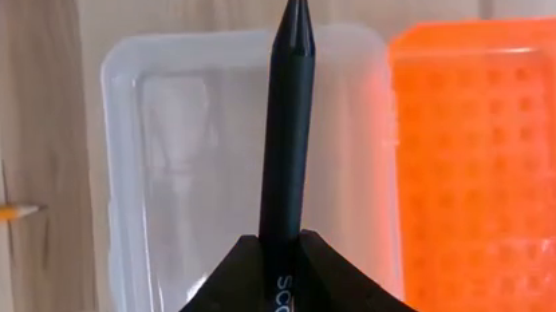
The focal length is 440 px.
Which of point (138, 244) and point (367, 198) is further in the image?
point (367, 198)

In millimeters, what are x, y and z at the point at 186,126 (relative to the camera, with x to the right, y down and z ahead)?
(-48, -15, 225)

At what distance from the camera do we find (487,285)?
25.6 centimetres

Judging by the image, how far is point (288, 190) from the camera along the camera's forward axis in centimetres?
9.6

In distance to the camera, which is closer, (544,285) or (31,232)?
(31,232)

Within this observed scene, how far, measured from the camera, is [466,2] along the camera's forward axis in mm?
262

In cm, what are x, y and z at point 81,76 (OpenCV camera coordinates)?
(-10.2, -4.1, 21.6)

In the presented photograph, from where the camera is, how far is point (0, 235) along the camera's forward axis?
0.206 m

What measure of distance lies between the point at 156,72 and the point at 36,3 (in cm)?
7.0

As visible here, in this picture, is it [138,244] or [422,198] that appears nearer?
[138,244]

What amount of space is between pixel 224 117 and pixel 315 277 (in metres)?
0.161

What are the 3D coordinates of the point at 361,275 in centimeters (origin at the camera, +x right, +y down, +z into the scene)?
(1.5, 2.2, 8.0)

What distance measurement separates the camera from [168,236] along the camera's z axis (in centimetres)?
22.2

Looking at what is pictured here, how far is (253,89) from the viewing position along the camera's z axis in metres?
0.232

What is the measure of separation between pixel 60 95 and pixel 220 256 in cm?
11.8

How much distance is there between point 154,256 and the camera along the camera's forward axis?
22.1 centimetres

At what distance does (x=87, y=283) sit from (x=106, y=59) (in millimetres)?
118

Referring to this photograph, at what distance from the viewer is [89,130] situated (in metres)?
0.216

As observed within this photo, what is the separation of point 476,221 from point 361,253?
0.229 feet

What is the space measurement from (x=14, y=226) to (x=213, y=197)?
0.342 ft

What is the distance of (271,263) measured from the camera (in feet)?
0.315
